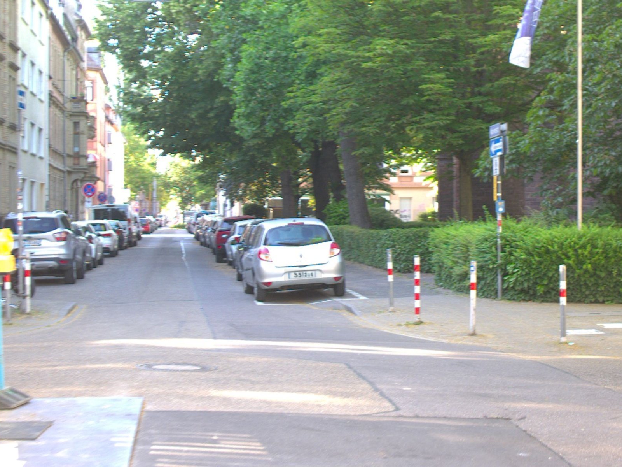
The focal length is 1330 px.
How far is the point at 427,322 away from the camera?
1912 cm

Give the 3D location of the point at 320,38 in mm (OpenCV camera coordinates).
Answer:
(233, -4598, 31582)

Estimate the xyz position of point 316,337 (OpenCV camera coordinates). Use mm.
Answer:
(73, 1298, 16675)

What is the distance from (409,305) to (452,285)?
16.1ft

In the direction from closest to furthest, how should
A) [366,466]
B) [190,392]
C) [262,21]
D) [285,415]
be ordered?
[366,466], [285,415], [190,392], [262,21]

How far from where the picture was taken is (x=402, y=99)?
105ft

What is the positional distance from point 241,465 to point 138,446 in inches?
26.7

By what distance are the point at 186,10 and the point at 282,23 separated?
16.5 meters

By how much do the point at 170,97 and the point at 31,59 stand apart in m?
9.24

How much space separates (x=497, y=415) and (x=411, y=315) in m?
10.5

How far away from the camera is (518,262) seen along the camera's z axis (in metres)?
21.9

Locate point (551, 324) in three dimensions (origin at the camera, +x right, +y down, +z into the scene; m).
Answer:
(3.35, 1.26, 18.54)

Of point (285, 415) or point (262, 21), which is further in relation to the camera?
point (262, 21)

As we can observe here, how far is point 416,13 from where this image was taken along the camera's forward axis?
3572 centimetres

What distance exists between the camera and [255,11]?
125 feet

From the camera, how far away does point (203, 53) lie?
5298 centimetres

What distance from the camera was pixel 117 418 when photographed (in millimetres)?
9252

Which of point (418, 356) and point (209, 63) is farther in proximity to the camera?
point (209, 63)

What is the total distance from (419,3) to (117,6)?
112ft

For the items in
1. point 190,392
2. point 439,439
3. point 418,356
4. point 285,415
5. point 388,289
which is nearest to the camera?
point 439,439

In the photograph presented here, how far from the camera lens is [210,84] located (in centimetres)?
5272

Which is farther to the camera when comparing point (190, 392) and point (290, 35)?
point (290, 35)

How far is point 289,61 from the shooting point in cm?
3964
